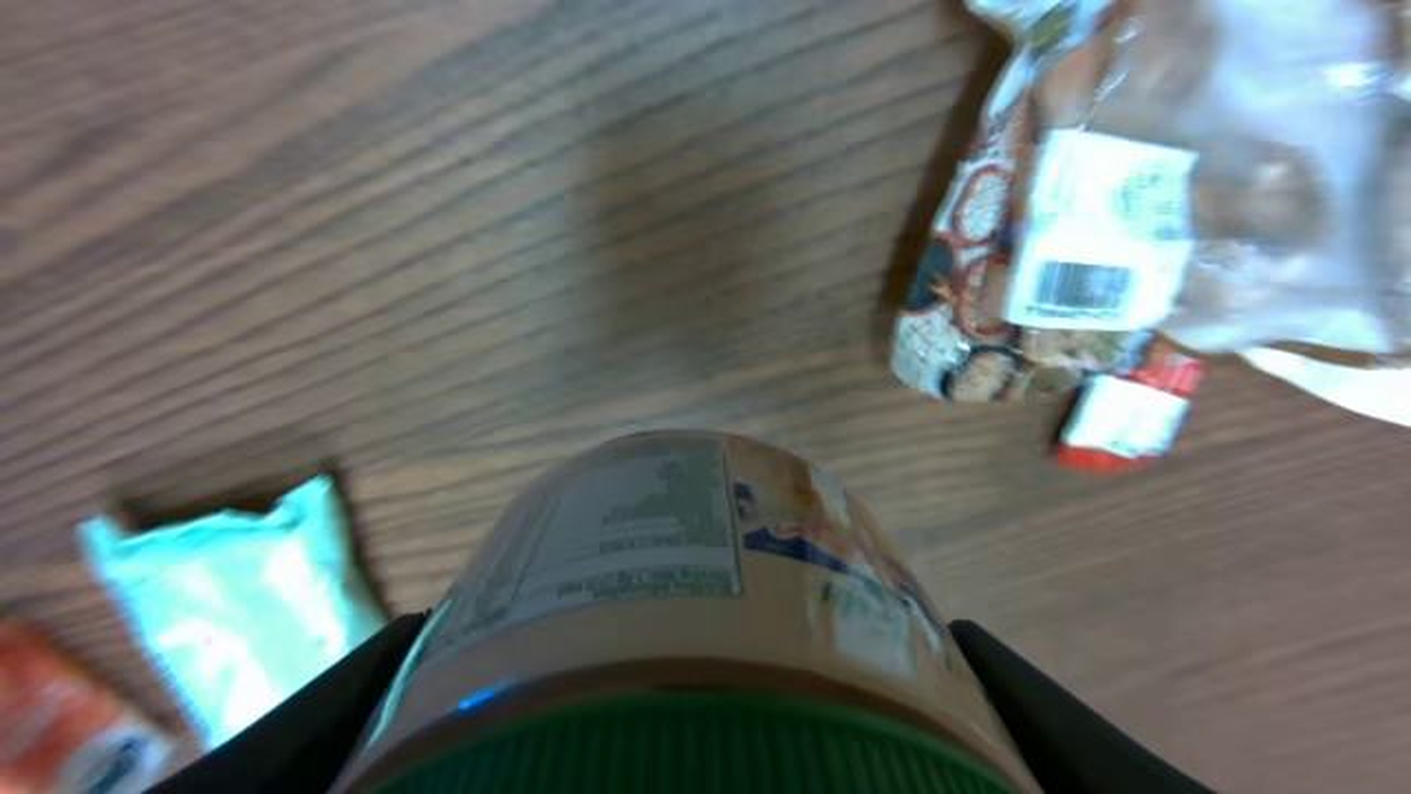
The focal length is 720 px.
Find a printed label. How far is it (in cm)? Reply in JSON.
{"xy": [1105, 245], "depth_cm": 17.9}
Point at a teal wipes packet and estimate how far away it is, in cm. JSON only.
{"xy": [237, 587], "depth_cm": 22.0}
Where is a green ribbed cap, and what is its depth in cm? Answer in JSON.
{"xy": [684, 742], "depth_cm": 5.5}
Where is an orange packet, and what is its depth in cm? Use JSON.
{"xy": [80, 746], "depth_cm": 24.6}
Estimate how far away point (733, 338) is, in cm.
22.4
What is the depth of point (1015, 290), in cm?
18.6
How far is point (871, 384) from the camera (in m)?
0.231
